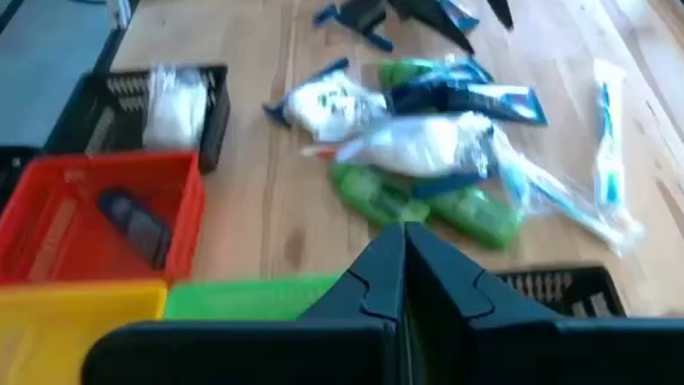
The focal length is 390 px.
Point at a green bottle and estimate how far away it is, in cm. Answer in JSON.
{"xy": [372, 191], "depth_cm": 33.7}
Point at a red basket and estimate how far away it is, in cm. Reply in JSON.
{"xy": [57, 242], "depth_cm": 34.1}
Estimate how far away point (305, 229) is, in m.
0.349
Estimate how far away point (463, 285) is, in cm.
6.8
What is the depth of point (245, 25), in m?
0.506
